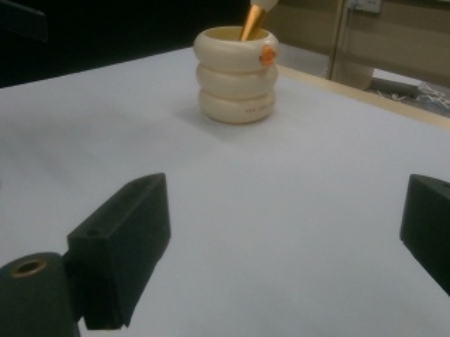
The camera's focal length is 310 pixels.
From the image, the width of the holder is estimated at 98 mm.
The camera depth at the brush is 367 mm.
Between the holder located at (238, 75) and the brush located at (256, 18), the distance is 78 mm.
